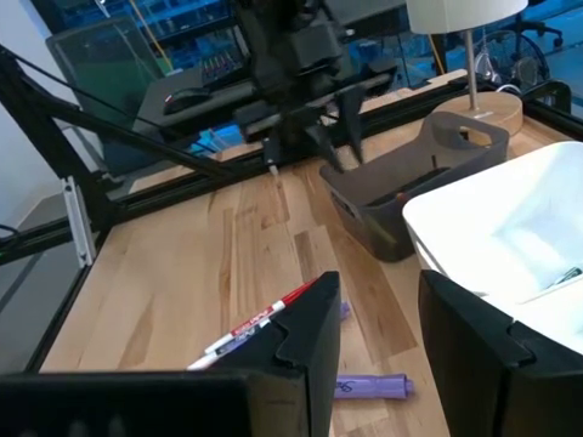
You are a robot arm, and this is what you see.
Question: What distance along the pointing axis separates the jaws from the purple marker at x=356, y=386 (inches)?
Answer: Looks like 5.9 inches.

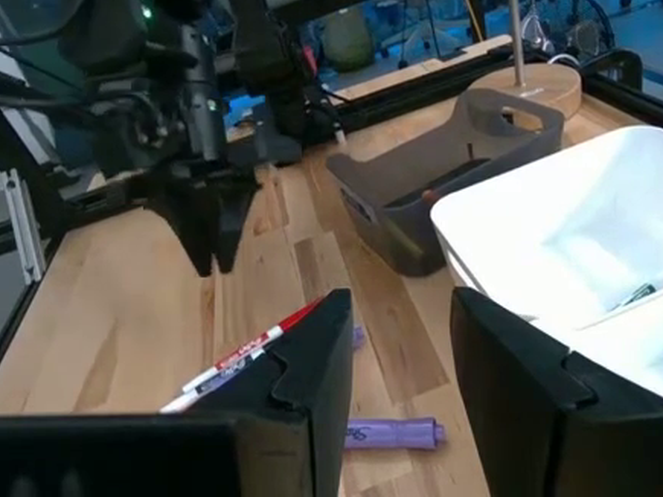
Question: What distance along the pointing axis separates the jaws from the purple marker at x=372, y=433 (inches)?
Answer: Looks like 5.9 inches.

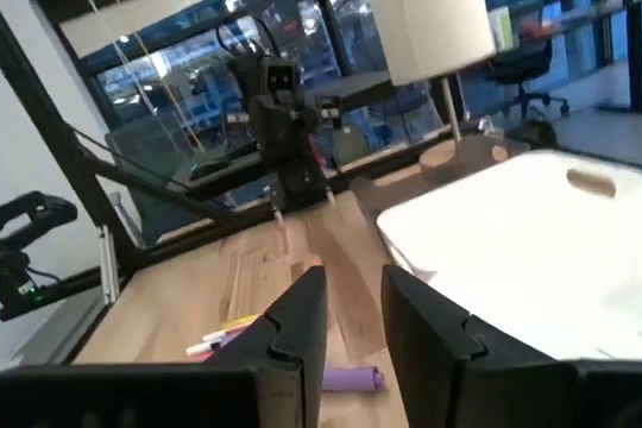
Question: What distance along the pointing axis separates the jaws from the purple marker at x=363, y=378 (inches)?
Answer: Looks like 5.5 inches.

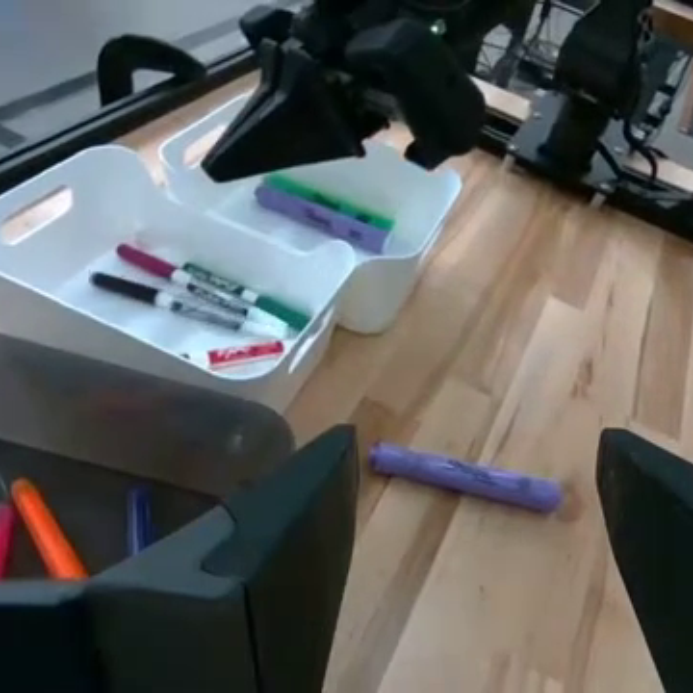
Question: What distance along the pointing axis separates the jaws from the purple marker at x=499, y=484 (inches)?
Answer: Looks like 9.4 inches.

